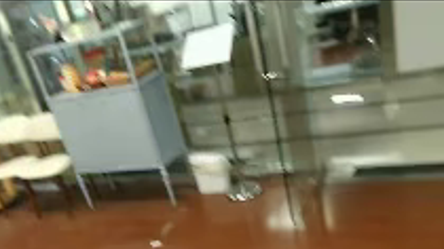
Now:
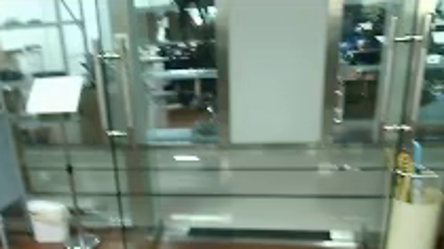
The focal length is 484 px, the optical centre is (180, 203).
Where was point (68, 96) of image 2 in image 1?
[221, 45]
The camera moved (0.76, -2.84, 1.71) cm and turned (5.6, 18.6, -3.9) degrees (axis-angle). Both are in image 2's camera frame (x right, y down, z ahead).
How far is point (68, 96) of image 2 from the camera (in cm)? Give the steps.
Match in image 1: (221, 45)
Lens distortion: small
With the camera's turn undone = (221, 45) rotated by (-5.6, -18.6, 3.9) degrees = (72, 91)
Disparity in y = 91 - 96 = -5 px, too small to triangulate
Depth: about 275.5 cm
